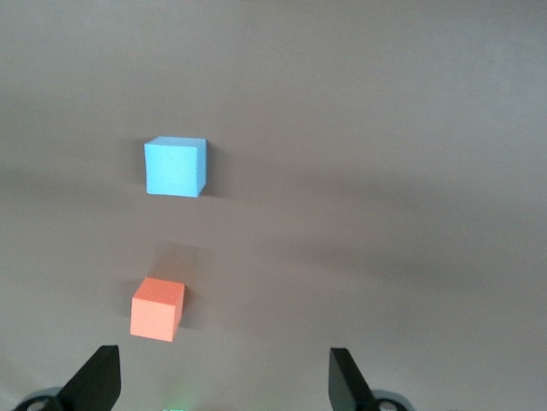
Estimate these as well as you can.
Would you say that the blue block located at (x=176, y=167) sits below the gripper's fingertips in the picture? no
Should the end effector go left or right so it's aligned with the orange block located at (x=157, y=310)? left
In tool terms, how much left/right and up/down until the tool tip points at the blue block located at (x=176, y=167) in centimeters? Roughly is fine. 7 left, 10 up
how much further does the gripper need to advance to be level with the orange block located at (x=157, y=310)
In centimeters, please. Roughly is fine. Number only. 33
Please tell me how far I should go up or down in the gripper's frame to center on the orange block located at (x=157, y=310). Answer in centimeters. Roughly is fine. 10 down
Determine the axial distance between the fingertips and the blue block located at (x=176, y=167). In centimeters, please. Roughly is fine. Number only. 27
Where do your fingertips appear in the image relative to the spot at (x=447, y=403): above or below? above
